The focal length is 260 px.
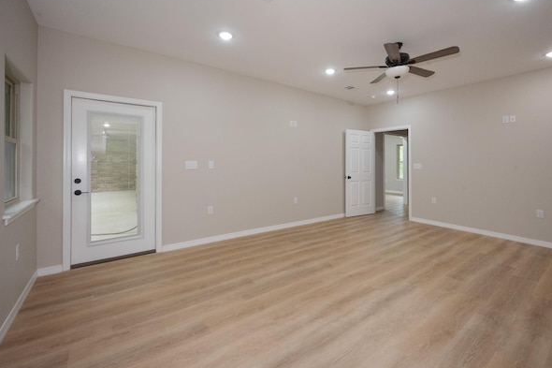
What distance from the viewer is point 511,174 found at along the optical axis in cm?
438

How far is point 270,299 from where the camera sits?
2457mm

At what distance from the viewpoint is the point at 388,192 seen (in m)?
11.0

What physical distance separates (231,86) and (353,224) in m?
3.68

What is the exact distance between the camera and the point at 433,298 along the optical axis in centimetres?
241

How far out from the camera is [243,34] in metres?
3.22

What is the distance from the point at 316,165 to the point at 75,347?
4815 mm

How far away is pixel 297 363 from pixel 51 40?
4.26 metres

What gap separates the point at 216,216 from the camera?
171 inches

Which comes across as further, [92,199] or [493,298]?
[92,199]

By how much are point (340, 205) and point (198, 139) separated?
3.68m

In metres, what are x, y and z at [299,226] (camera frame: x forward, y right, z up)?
(5.39, 0.51, -0.89)

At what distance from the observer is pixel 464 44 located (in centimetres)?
332

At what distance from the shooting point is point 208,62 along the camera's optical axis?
4.06 metres

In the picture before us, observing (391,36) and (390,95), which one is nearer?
(391,36)

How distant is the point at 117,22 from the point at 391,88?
4.75m

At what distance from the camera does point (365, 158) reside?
656 cm

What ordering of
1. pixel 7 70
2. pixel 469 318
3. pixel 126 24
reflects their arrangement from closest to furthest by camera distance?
pixel 469 318
pixel 7 70
pixel 126 24

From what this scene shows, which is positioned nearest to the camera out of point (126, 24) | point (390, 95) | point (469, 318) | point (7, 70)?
point (469, 318)

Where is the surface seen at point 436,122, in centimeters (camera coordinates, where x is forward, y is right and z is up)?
(538, 344, 131)

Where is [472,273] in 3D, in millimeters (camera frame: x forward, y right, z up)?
(2948, 2321, -1064)

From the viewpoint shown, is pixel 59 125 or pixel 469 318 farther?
pixel 59 125

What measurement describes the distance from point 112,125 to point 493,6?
4608 millimetres
